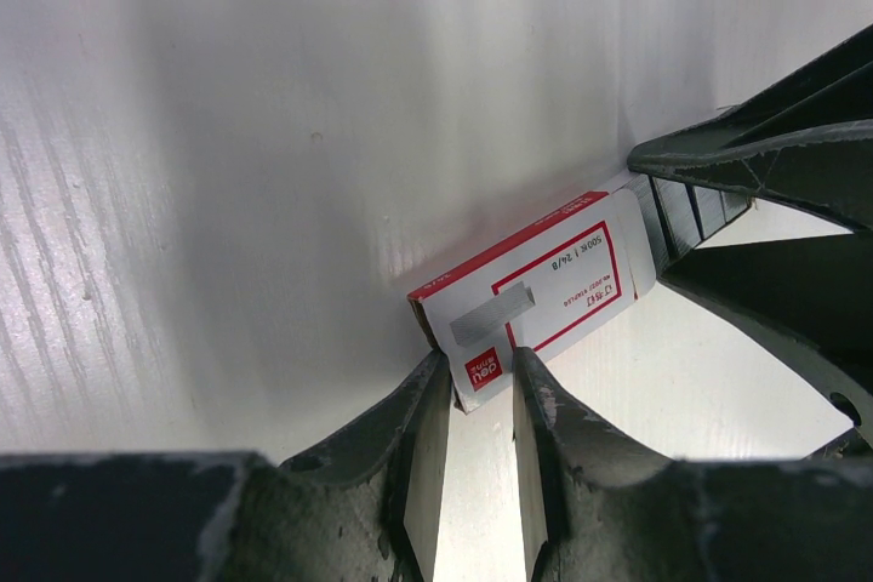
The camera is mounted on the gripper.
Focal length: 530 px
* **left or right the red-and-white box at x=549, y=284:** right
